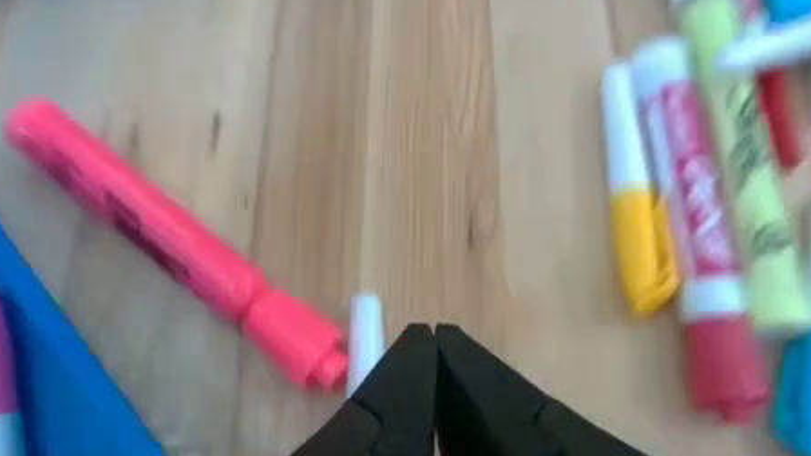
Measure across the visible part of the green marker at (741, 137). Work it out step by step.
Actual size ≈ 1.7 cm
Endpoints: (714, 144), (769, 130)
Size in the image = √((769 - 714)² + (144 - 130)²) = 57 px
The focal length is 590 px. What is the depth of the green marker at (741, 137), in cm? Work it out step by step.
Depth = focal length · actual size / size in the image = 590 · 1.7 / 57 = 17.6 cm
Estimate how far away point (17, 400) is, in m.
0.151
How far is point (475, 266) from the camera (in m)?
0.177
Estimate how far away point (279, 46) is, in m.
0.206
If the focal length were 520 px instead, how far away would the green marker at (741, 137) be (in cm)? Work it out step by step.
Depth = focal length · actual size / size in the image = 520 · 1.7 / 57 = 15.5 cm
